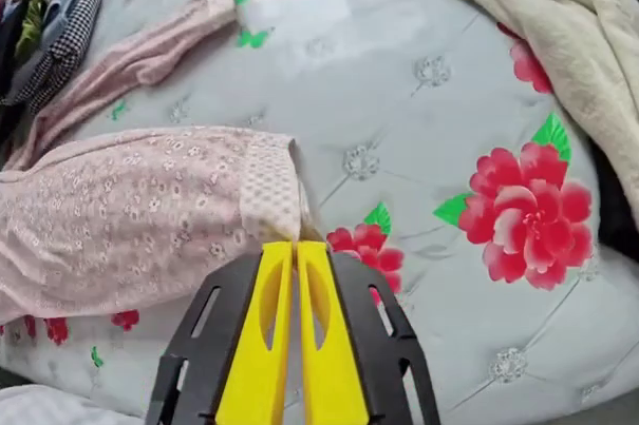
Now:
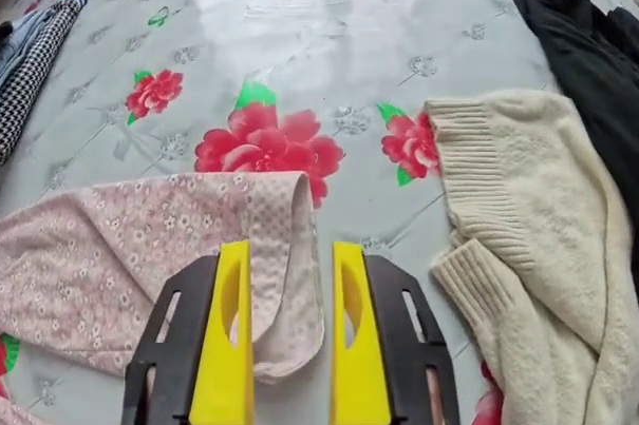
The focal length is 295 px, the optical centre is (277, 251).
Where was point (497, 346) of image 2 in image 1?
[498, 2]
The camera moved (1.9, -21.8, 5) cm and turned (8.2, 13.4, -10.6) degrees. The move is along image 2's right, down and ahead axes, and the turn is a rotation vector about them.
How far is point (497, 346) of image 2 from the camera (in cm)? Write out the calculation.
In image 1: (498, 2)
Lens distortion: too large to triangulate
Depth ≈ 17.0 cm
